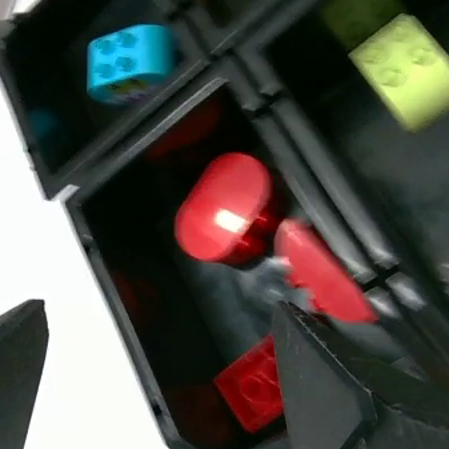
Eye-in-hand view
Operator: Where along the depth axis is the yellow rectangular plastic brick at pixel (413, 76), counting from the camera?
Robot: It's about 25.0 centimetres away.
